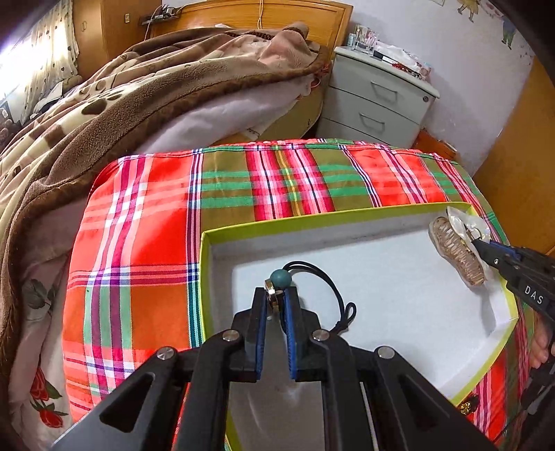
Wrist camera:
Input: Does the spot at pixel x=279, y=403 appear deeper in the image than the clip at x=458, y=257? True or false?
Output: false
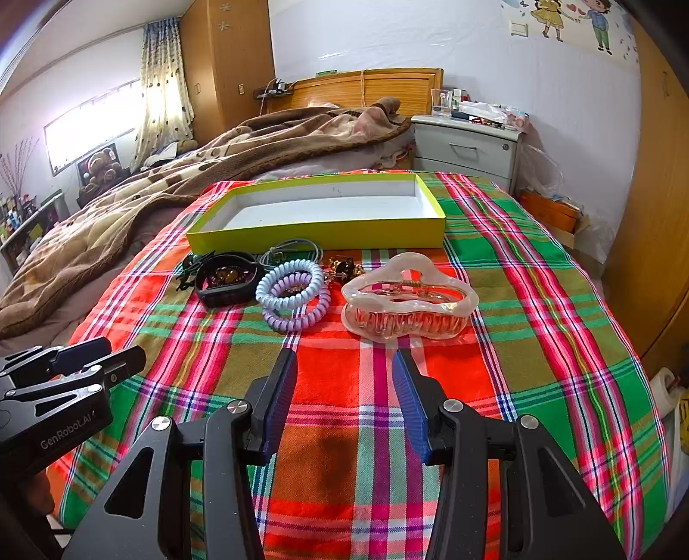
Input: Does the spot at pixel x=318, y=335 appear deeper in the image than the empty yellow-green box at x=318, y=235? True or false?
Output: false
